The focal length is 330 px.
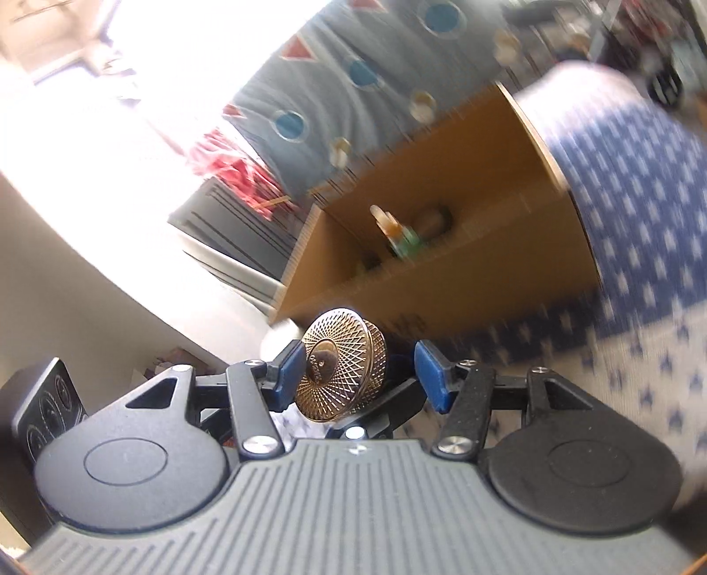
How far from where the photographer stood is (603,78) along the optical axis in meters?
0.36

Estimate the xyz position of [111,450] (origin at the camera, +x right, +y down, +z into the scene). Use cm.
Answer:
(-4.8, 3.5, 4.4)

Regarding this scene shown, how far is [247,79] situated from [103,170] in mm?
1080

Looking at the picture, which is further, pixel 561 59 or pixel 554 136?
pixel 561 59

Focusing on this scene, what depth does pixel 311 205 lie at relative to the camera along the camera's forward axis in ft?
7.63

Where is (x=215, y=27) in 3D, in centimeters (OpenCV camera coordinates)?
(-97.7, -167.4, 166.7)

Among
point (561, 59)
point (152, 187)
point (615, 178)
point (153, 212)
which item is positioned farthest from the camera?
point (152, 187)

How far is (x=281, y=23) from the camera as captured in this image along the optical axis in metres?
1.63

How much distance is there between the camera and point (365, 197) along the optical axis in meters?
0.47

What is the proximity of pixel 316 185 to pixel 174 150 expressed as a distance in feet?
4.09

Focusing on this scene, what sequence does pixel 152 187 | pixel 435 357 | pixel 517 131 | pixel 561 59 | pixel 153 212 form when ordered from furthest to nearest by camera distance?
1. pixel 152 187
2. pixel 153 212
3. pixel 561 59
4. pixel 517 131
5. pixel 435 357

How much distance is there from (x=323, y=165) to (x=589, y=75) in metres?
1.85

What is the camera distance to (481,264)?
0.23m

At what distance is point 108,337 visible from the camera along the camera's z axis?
3.929ft

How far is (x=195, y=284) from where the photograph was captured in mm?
1206

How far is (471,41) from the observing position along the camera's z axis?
138.8cm

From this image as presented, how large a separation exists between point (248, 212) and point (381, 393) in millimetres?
1666

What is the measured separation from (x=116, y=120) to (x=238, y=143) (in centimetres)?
106.0

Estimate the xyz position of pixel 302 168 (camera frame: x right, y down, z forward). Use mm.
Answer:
(-367, -681, 2134)

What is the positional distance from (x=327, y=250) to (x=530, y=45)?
69.81 inches

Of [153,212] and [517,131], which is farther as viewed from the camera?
[153,212]

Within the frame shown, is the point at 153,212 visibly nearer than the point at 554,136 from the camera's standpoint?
No

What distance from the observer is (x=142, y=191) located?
1.82 m
